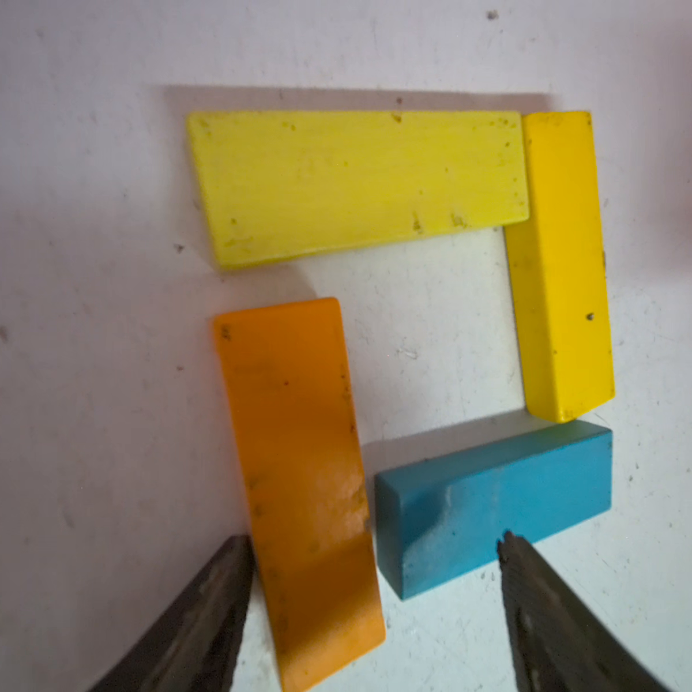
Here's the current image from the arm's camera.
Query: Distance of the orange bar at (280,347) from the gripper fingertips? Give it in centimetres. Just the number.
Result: 5.4
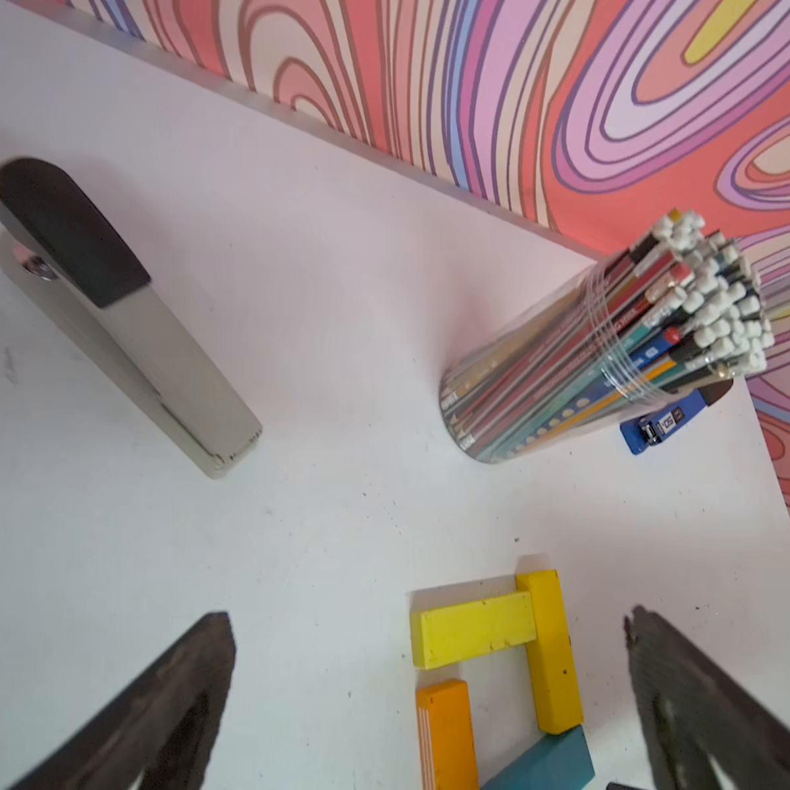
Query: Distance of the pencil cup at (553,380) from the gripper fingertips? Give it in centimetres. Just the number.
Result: 17.7
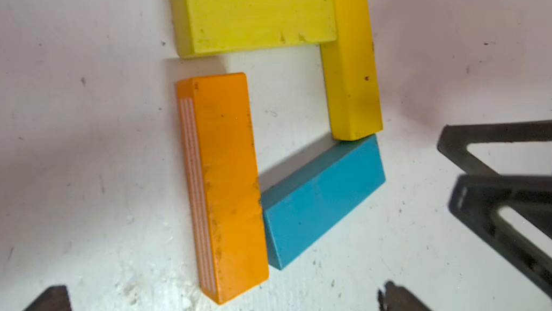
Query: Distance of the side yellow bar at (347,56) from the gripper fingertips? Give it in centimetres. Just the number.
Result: 14.0
